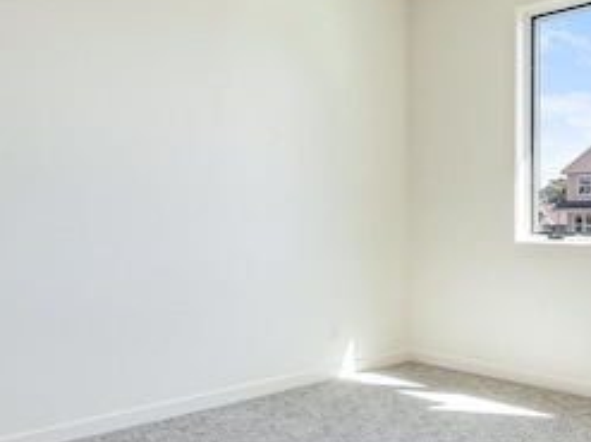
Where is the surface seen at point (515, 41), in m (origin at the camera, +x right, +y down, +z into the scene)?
(1.40, -1.13, 4.20)

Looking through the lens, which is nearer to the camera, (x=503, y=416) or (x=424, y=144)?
(x=503, y=416)

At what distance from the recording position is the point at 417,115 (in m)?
4.85

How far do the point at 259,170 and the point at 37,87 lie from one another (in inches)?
50.1

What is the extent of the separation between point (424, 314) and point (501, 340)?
669mm

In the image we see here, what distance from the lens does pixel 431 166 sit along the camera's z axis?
188 inches

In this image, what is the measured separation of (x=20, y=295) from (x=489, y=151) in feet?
9.17

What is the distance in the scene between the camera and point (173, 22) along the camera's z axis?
3808 mm

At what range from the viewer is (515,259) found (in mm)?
4204

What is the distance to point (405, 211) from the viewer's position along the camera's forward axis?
491 centimetres

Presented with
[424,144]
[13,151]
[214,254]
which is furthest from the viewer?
[424,144]

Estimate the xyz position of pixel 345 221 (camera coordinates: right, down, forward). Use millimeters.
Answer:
(354, 0, 4567)

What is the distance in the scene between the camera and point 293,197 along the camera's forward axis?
4315 millimetres

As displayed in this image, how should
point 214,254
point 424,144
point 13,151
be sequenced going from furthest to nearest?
point 424,144, point 214,254, point 13,151

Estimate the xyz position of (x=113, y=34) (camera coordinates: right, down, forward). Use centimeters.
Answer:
(-87, -93, 361)

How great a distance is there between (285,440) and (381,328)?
1592mm

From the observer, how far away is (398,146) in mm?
4845

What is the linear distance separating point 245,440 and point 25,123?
1785 millimetres

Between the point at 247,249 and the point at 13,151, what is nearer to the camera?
the point at 13,151

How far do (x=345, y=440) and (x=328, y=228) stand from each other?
1.56 meters

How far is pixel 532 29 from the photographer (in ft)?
13.9

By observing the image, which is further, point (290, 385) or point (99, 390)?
point (290, 385)

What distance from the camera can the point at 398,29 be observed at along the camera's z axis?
486 cm
